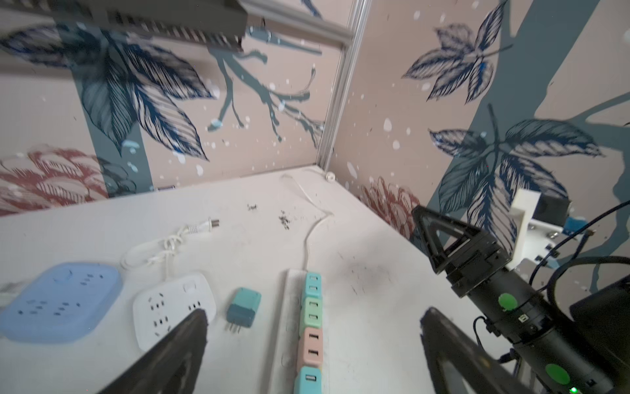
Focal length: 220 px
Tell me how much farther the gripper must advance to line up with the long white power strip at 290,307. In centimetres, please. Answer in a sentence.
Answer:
Projected onto the approach axis, the distance from the fingertips to the long white power strip at 290,307 comes to 18.4 cm.
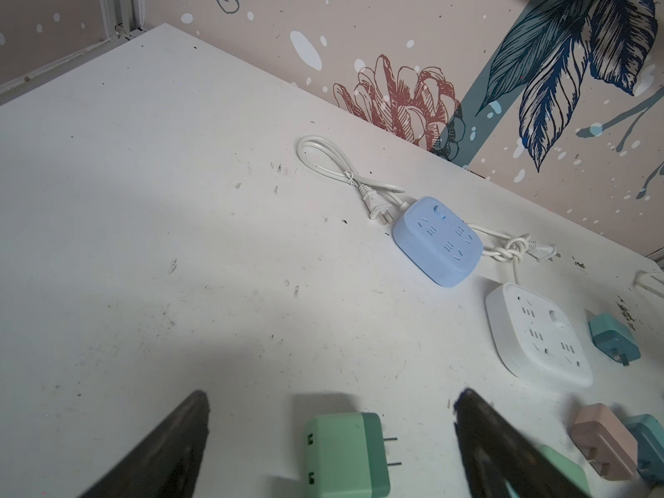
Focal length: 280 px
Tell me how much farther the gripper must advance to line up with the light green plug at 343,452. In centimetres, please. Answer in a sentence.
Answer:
Projected onto the approach axis, the distance from the fingertips to the light green plug at 343,452 comes to 3.3 cm.
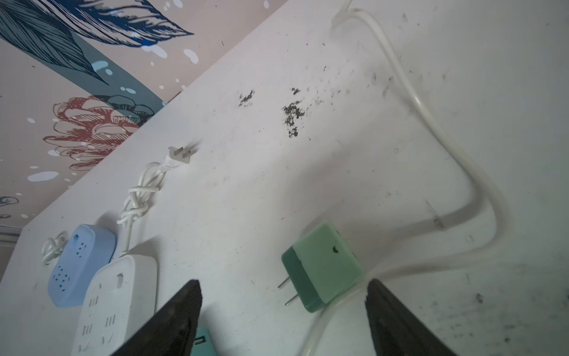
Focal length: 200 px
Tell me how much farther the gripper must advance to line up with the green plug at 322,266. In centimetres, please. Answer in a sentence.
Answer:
Projected onto the approach axis, the distance from the fingertips to the green plug at 322,266 comes to 3.2 cm.
